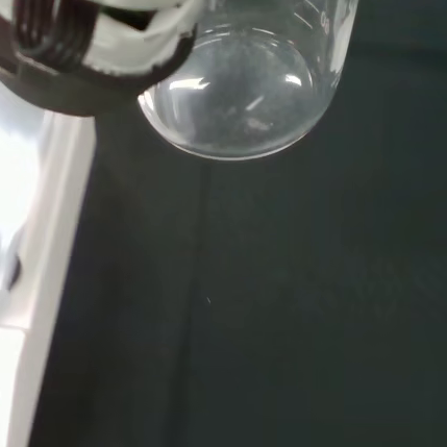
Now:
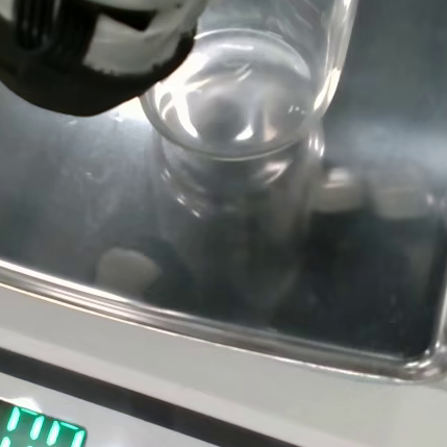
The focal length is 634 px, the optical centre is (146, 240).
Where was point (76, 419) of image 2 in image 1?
out of view
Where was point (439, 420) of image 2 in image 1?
[4, 347]
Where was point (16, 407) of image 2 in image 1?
out of view
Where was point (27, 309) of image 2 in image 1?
out of view
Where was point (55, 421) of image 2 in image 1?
out of view
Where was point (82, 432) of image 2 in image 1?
out of view
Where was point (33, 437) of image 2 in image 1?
out of view
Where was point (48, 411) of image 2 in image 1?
out of view
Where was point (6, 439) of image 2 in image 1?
out of view
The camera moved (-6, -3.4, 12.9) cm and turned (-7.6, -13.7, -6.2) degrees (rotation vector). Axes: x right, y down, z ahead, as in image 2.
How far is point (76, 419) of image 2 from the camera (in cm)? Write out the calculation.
Same point in image 1: out of view, so can't triangulate
Depth by eye: about 15.9 cm
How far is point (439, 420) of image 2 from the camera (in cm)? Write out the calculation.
Same point in image 1: (4, 347)
Lens distortion: too large to triangulate
Depth by eye: about 14.1 cm
